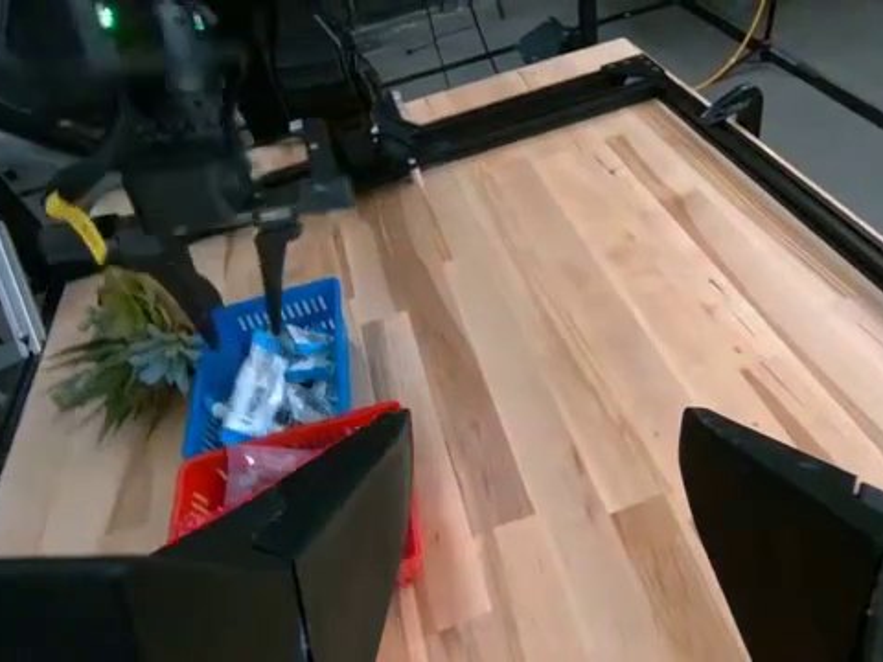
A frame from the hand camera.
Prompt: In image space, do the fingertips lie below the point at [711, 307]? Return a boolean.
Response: True.

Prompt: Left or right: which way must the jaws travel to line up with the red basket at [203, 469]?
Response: Left, I think.

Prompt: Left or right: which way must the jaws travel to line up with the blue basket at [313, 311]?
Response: Left, I think.

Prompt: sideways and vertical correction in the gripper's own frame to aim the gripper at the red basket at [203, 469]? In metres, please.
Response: You'd move 0.21 metres left and 0.17 metres down.

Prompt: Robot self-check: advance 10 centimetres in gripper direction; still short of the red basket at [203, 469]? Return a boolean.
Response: True

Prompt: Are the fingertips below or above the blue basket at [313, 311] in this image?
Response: The fingertips appear below the blue basket at [313, 311] in the image.

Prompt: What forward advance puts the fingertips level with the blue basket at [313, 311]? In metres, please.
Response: Around 0.39 metres forward.

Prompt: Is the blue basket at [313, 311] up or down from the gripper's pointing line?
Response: Shift down.

